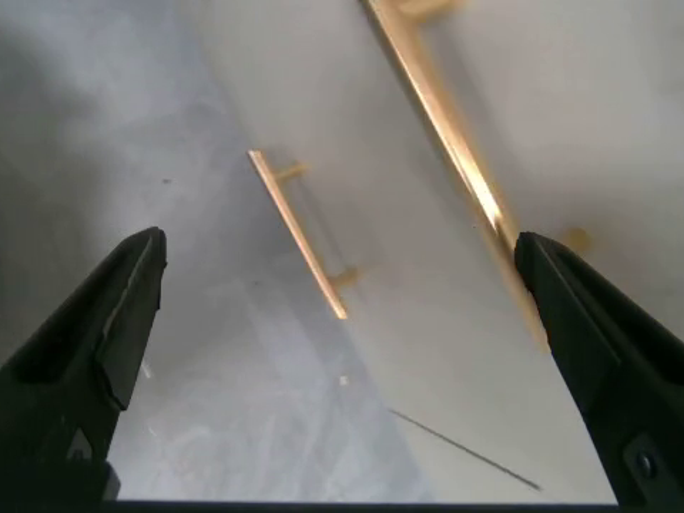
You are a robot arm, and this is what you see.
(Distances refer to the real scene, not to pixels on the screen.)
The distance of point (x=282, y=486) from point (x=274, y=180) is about 38 centimeters.
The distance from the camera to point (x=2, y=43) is 51 centimeters.
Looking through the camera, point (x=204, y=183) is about 56 centimeters away.
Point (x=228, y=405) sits 55 centimeters from the camera.
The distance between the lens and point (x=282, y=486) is 56 centimeters.
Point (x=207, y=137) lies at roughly 56 centimeters from the camera.
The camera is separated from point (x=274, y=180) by 38 centimeters.
